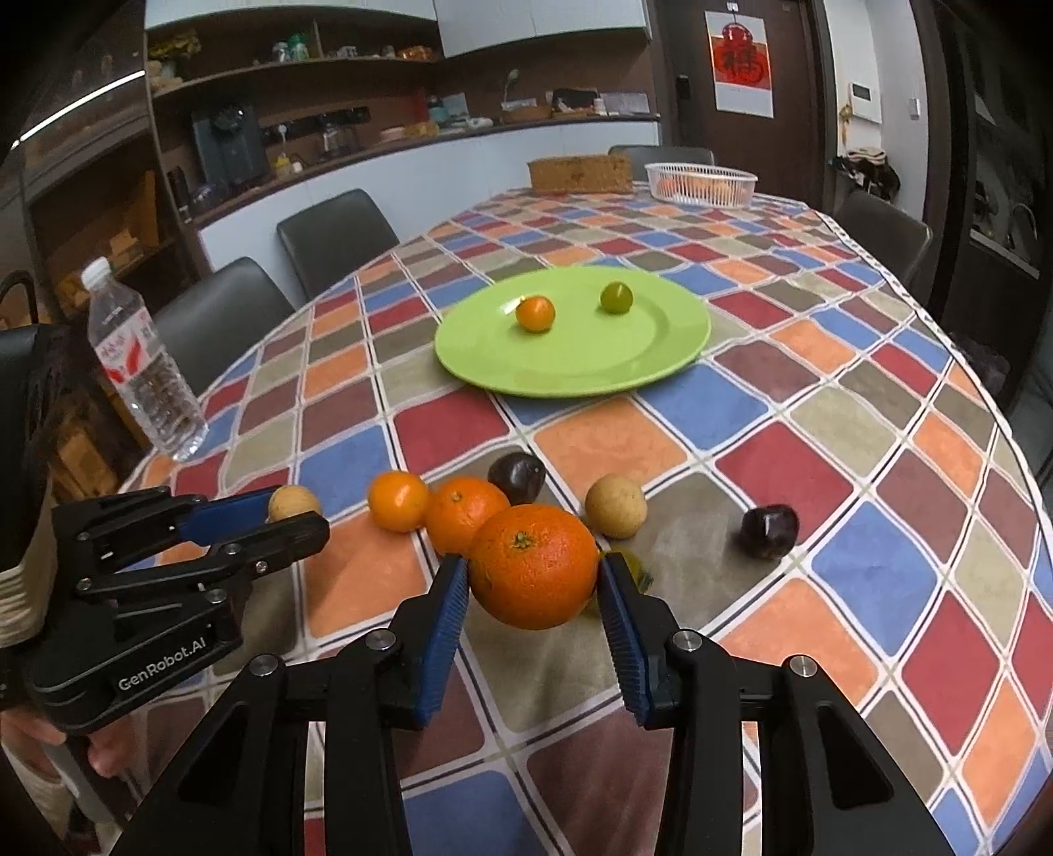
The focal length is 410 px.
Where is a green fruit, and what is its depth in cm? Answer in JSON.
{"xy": [616, 298], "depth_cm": 31.9}
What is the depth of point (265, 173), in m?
0.961
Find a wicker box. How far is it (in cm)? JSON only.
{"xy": [583, 174], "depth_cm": 80.6}
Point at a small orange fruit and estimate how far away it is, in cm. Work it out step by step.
Location: (396, 498)
Edges: (392, 531), (404, 471)
Apparent size = √((404 - 392)² + (531 - 471)²) = 61 px
Physical size ≈ 3.0 cm
Distance = focal length · physical size / apparent size = 410 · 3.0 / 61 = 20.2 cm
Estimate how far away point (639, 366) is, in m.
0.251
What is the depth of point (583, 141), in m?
1.507
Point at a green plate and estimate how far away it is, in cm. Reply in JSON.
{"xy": [593, 351], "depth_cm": 29.0}
